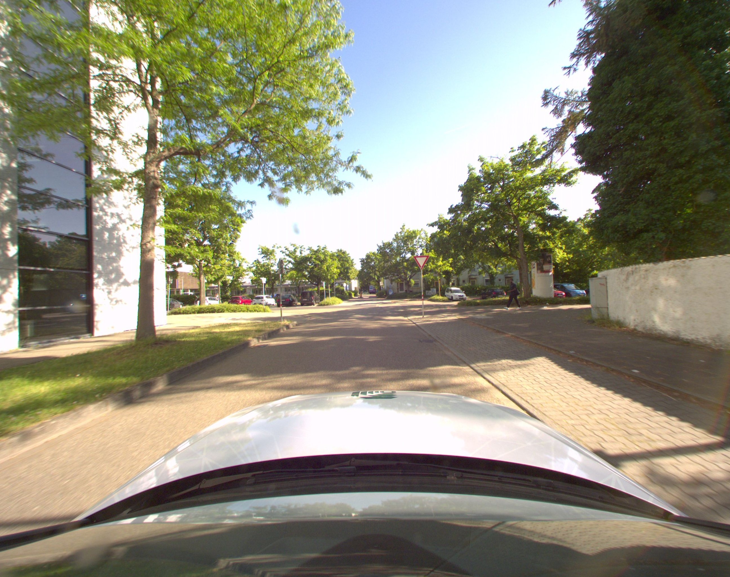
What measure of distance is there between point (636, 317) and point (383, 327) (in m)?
7.66

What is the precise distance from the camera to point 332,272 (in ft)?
108

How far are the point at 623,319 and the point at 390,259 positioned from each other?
118 feet

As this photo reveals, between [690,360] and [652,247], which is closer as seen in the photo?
[690,360]

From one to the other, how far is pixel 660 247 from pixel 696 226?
1.20 meters

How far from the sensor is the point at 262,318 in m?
16.3

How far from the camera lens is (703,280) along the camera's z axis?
17.5 feet

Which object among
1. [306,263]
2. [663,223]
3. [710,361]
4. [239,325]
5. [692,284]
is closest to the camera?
[710,361]

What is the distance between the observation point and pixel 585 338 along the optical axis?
656 cm

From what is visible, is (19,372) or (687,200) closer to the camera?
(19,372)

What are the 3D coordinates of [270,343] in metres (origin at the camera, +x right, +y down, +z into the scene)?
(-3.20, 1.78, 8.78)

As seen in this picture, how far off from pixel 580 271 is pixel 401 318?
43.0 m

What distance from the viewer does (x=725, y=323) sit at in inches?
197

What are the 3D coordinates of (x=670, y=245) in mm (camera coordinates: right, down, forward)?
(8969, -1219, 8147)

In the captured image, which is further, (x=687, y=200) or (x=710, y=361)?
(x=687, y=200)

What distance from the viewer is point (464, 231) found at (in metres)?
18.2

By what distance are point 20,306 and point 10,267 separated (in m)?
1.13

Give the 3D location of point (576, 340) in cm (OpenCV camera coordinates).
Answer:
(486, 125, 645)

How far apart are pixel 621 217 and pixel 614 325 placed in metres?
3.00

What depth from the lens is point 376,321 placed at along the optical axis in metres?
13.3

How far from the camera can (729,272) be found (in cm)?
492

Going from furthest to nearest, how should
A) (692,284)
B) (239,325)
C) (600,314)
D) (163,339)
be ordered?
1. (239,325)
2. (600,314)
3. (163,339)
4. (692,284)

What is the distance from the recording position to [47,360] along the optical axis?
6.71 meters
